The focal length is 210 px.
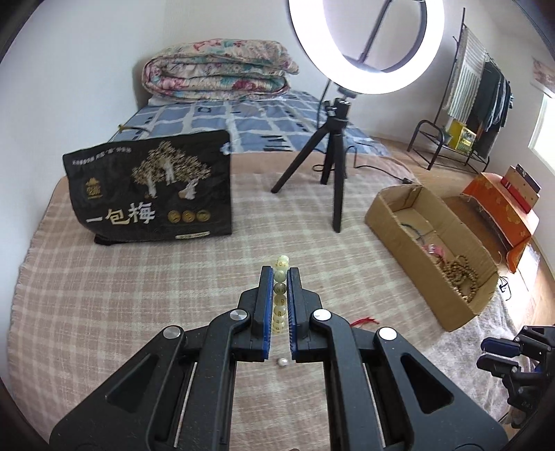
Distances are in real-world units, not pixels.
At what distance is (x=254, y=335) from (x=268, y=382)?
0.153 metres

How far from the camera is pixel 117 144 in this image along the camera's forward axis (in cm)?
18.0

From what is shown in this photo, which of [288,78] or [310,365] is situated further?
[288,78]

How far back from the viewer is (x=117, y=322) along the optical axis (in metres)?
0.175

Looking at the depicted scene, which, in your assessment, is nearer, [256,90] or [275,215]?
[275,215]

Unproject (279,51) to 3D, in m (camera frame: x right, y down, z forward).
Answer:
(0.005, -0.763, 0.760)

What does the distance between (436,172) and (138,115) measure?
7.290ft

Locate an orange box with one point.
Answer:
(503, 215)

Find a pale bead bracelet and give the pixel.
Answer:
[280, 295]

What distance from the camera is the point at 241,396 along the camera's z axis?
0.153 meters

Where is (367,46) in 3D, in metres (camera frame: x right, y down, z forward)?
(0.114, -0.220, 0.188)

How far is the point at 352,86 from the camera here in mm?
226

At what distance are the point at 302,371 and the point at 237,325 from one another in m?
0.164

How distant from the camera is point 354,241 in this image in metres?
0.325

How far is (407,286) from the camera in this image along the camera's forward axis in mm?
270

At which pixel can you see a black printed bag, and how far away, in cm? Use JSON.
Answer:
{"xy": [153, 194], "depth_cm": 23.2}

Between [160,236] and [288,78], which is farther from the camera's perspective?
[288,78]

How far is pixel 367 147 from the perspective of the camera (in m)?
0.676

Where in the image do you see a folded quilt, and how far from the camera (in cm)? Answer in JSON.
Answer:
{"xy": [219, 69], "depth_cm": 78.0}

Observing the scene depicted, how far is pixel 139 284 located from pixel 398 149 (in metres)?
2.087

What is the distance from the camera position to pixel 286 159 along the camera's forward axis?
481 mm
